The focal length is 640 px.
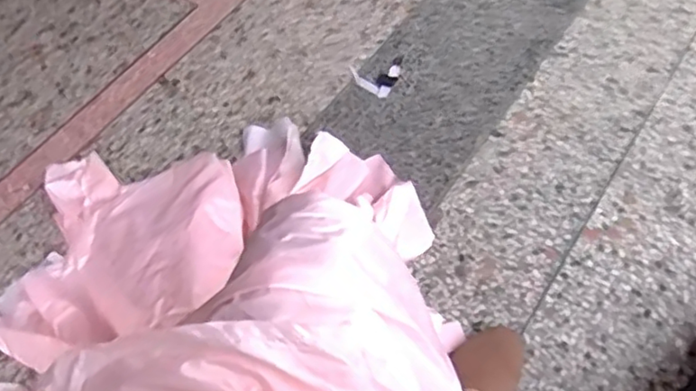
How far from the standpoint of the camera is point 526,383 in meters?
0.860

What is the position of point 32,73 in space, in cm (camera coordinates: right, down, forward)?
(-56.6, -21.9, 115.3)

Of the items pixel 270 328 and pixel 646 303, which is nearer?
pixel 270 328

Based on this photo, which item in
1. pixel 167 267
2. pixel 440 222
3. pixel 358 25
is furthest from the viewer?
pixel 358 25

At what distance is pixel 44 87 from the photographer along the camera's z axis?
1.137 metres

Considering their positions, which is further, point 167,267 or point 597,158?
point 597,158

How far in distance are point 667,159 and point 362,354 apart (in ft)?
2.594

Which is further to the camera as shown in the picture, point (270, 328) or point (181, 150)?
point (181, 150)

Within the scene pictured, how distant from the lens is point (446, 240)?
3.157 ft

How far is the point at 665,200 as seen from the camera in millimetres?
977

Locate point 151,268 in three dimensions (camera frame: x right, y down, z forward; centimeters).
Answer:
(-25.3, 9.5, 83.2)

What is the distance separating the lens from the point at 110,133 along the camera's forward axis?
3.556 feet

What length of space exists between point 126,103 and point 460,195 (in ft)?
1.945

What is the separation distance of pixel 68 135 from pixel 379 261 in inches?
30.52

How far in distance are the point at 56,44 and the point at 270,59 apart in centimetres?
40.3

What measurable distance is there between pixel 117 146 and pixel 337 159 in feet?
1.254

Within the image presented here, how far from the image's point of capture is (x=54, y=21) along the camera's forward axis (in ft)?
3.992

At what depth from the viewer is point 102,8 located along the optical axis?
1230 millimetres

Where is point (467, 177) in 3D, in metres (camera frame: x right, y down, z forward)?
(0.188, -0.028, 1.015)

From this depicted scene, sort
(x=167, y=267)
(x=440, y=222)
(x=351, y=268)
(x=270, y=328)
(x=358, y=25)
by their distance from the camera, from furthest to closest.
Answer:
(x=358, y=25) > (x=440, y=222) > (x=167, y=267) > (x=351, y=268) > (x=270, y=328)

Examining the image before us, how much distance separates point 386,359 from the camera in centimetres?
42.7

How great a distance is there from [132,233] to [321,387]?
0.584 metres

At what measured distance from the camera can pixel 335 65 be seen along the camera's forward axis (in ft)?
3.754
